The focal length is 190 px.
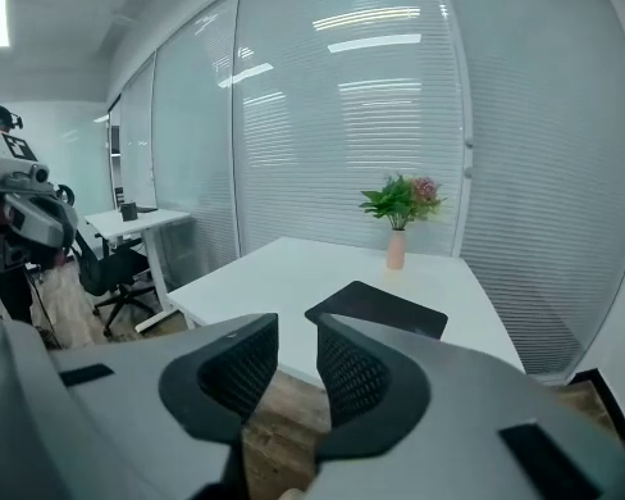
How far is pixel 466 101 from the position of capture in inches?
18.74

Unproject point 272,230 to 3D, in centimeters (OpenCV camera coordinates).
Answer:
(-21.6, -10.4, 102.1)

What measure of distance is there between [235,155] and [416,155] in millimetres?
924

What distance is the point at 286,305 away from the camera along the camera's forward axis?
1.568 feet

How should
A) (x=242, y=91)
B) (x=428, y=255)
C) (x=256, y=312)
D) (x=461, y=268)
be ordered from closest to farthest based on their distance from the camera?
(x=256, y=312) < (x=461, y=268) < (x=428, y=255) < (x=242, y=91)

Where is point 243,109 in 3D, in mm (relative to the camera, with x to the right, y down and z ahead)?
(-371, -752, 845)

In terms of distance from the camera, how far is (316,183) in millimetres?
834

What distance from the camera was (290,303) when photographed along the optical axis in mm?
489

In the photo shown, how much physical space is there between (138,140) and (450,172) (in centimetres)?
267.9

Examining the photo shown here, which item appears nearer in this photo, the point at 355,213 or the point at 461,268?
the point at 461,268

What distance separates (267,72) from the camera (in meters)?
0.723

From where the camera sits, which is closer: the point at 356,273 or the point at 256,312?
the point at 256,312

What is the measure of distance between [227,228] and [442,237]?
1.162 m

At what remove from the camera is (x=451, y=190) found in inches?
24.66

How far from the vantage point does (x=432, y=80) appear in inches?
19.73

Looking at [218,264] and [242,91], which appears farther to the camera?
[218,264]

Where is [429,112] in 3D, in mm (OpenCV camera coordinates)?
(451, -496, 556)

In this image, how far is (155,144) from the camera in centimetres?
129.3

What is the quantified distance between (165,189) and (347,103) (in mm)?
1611

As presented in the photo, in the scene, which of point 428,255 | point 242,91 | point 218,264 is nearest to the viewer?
point 428,255

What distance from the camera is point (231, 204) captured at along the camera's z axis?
42.54 inches

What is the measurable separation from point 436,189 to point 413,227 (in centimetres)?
24.2

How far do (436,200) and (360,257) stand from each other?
13.16 inches
